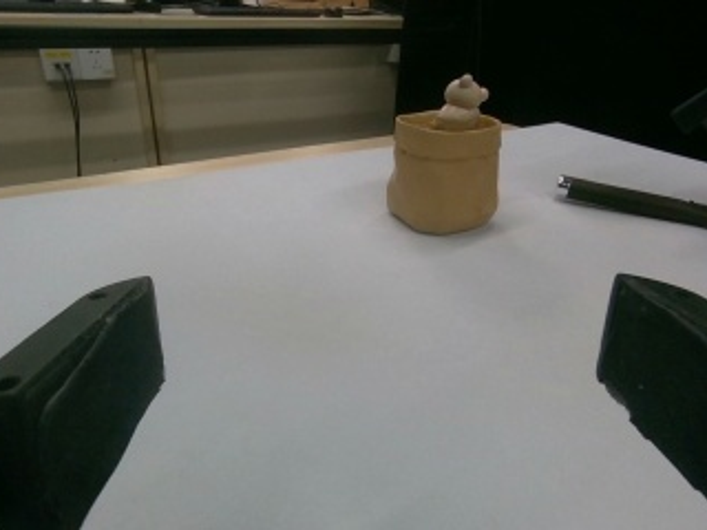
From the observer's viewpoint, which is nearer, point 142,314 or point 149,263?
point 142,314

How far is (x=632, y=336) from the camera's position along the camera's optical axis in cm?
8.6

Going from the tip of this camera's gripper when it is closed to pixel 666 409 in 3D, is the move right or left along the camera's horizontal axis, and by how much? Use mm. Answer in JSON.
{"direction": "right", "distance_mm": 46}

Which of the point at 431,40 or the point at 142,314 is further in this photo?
the point at 431,40

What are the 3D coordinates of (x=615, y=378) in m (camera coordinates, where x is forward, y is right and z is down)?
(0.091, 0.049, 0.021)

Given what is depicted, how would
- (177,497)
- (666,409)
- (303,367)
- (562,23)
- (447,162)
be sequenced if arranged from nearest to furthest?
1. (666,409)
2. (177,497)
3. (303,367)
4. (447,162)
5. (562,23)

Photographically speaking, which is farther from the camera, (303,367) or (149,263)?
(149,263)

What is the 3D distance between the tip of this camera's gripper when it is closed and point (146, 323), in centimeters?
5.1

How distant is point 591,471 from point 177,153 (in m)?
1.540

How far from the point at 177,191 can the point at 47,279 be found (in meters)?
0.150

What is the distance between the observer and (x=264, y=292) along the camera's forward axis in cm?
28.4

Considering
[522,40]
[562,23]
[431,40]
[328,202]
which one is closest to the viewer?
[328,202]

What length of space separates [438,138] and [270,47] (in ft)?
4.553

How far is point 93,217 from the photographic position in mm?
353

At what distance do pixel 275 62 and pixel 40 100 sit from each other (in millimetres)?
695

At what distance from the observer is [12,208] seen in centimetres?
35.8

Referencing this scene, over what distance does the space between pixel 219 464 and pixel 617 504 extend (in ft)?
0.487

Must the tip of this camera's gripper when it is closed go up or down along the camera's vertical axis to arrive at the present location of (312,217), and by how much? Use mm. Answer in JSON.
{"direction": "up", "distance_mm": 45}

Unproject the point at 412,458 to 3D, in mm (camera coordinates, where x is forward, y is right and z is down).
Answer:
(191, 23, 77)

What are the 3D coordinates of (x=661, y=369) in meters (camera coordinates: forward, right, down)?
(0.080, 0.050, 0.017)

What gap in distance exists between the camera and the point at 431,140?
12.81 inches

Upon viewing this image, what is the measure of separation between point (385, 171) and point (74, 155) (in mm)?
1225

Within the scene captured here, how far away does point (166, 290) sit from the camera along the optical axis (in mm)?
279

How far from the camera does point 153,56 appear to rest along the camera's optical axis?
1348 millimetres

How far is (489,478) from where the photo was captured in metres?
0.185

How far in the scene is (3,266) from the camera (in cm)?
28.8

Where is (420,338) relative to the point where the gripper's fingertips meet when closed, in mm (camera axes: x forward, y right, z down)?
(141, 31, 31)
